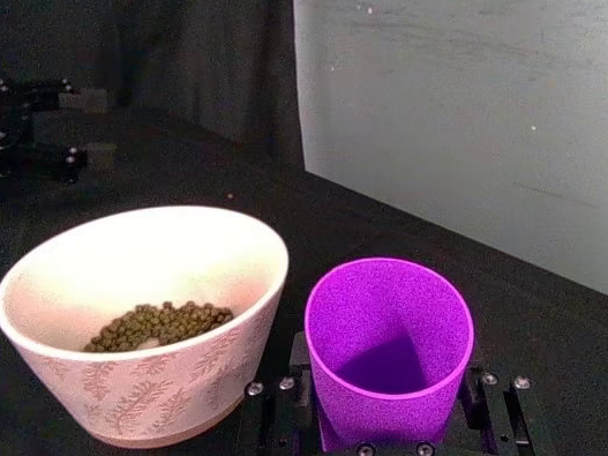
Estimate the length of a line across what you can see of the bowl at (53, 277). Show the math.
Physical span ≈ 13.1 cm
Edges: (56, 397), (256, 220)
Span in the image = √((256 - 56)² + (397 - 220)²) = 267 px
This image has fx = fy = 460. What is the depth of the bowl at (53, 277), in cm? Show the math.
Distance = focal length × physical span / span in the image = 460 × 13.1 / 267 = 22.6 cm
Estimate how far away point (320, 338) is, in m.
0.154
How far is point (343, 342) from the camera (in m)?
0.162
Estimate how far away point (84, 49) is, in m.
0.772
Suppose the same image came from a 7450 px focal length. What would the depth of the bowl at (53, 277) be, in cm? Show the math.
Distance = focal length × physical span / span in the image = 7450 × 13.1 / 267 = 365.5 cm
